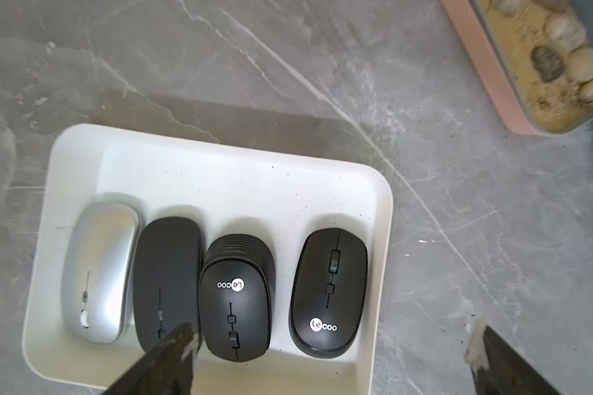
[INFO] the silver mouse @ (108, 223) left-right relation to gripper: left
[INFO] lateral correction for the black mouse @ (328, 296) (mm; use signs: + is right): 4
[INFO] the silver mouse @ (108, 223) distance along gripper axis (mm): 149
[INFO] the black mouse @ (328, 296) distance to camera (mm): 241
